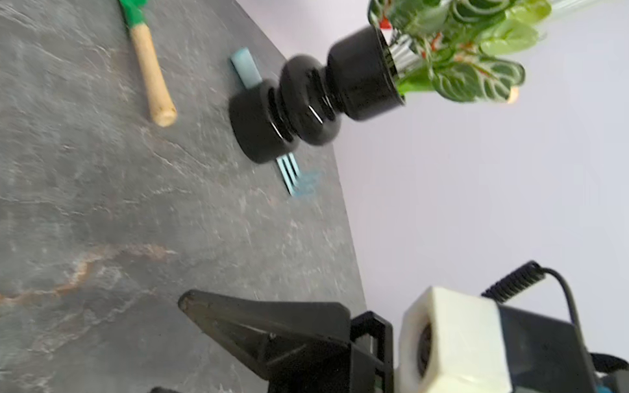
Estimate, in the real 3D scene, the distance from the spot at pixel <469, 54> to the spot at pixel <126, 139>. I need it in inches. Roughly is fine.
approximately 12 inches
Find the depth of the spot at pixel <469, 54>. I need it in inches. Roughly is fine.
approximately 17 inches
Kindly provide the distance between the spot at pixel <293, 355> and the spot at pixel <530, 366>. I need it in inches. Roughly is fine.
approximately 4 inches
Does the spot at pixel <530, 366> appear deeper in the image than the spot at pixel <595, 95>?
no
